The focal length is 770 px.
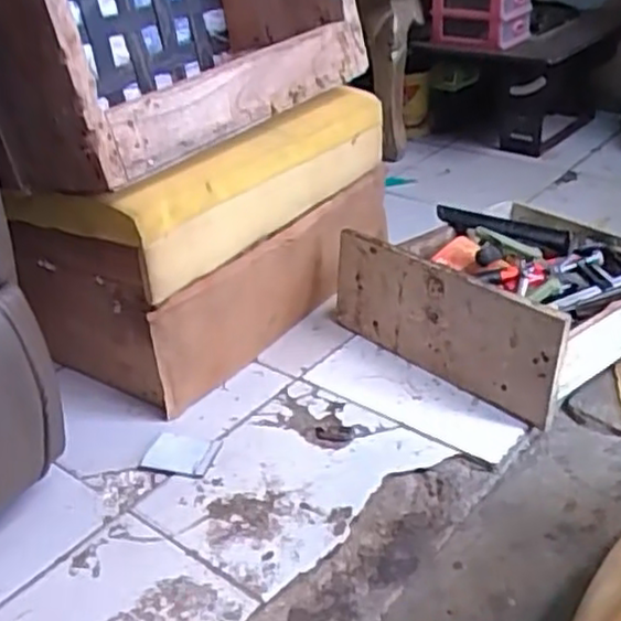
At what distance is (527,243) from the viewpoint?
1.17 meters

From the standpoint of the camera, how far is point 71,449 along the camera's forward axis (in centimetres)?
95.0

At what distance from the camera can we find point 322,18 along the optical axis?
47.99 inches

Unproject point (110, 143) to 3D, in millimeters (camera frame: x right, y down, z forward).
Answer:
(-214, -179, 823)

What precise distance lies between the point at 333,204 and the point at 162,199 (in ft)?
1.09

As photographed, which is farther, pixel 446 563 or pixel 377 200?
pixel 377 200

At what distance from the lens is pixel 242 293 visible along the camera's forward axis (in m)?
1.03

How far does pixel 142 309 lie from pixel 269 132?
0.29 m

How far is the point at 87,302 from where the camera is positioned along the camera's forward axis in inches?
39.24

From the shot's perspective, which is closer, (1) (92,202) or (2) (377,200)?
(1) (92,202)

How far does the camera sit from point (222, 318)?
1.01m

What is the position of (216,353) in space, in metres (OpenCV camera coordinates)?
(-0.124, 0.057, 1.027)

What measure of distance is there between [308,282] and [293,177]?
0.539ft

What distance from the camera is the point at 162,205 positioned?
2.889 ft

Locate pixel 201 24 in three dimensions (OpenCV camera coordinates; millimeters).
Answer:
(-171, -448, 1195)

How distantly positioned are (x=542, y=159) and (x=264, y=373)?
3.236ft

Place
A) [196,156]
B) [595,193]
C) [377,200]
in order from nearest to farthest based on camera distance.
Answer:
[196,156], [377,200], [595,193]

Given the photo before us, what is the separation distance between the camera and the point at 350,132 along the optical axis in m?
1.16

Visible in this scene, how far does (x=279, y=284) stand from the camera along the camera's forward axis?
3.586 feet

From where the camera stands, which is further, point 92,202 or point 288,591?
point 92,202

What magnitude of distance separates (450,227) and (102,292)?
54.5 cm

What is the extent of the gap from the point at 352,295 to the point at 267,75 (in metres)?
0.33

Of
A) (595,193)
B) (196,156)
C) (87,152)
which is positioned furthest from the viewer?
(595,193)
